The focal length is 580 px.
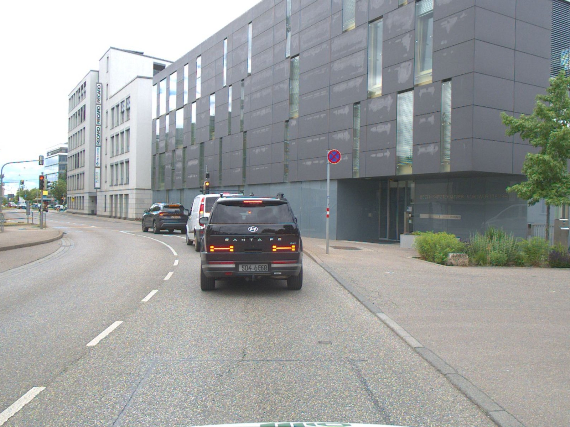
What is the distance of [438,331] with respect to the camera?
23.5 feet

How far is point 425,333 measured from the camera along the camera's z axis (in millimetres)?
7086

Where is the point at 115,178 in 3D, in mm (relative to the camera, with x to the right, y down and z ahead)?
(-20712, -4118, 70037)

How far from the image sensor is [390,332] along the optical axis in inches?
285

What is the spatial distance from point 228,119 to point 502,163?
71.6 ft

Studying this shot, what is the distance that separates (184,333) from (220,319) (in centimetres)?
85

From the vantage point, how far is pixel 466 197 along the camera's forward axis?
2409 cm

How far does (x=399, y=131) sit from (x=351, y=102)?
3.68m

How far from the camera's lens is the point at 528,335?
6963 millimetres

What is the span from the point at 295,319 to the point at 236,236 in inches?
89.4

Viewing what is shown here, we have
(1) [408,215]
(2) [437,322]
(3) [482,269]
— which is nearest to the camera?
(2) [437,322]

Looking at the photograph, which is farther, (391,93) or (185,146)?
(185,146)

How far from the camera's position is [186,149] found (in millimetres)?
47056

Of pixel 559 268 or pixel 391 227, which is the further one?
pixel 391 227

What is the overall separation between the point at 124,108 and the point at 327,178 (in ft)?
144

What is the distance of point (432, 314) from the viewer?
818 centimetres

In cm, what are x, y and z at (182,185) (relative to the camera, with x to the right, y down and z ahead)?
(-835, -216, 4692)

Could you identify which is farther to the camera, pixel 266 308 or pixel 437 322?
pixel 266 308

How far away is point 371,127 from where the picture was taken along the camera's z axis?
24681mm

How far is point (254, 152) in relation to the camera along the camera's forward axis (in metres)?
34.9

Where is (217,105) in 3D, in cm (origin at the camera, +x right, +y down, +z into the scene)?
(-474, -725, 4034)

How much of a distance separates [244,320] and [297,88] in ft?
78.9

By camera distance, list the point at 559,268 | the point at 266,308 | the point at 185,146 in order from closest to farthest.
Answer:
the point at 266,308 < the point at 559,268 < the point at 185,146
